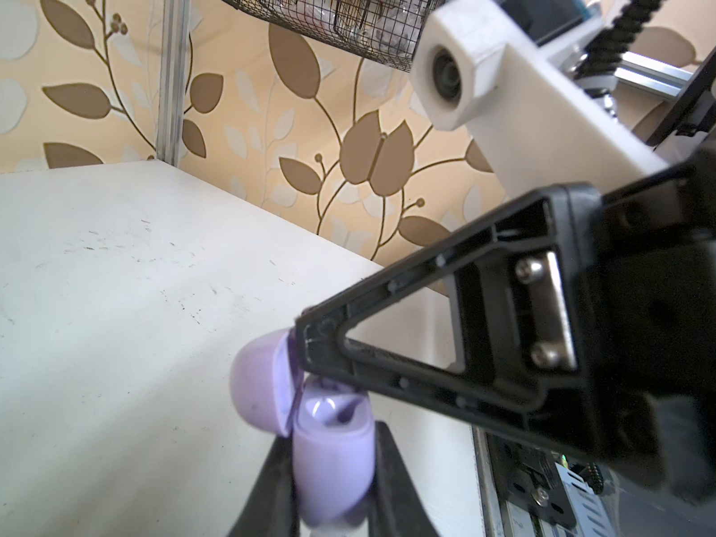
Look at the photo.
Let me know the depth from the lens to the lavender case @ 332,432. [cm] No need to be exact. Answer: 7 centimeters
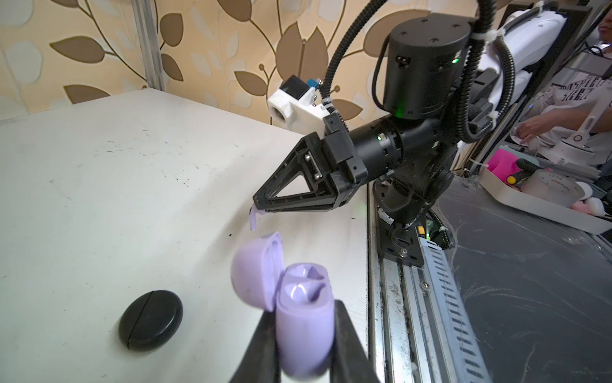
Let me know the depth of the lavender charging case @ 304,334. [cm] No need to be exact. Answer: 7 centimeters
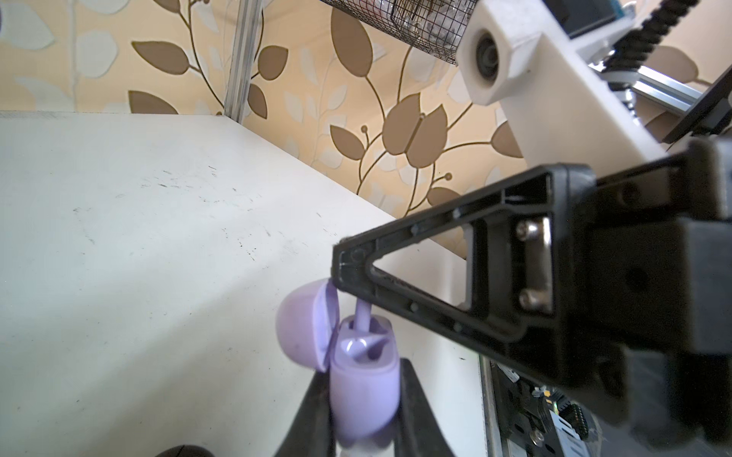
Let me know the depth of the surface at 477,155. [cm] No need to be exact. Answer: 57 centimeters
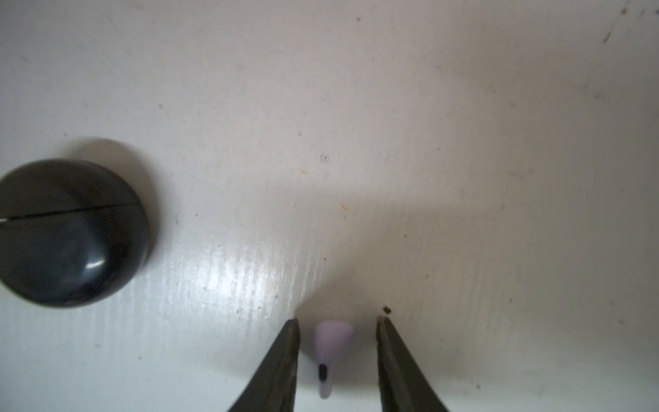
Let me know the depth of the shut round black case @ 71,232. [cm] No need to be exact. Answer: 7 centimeters
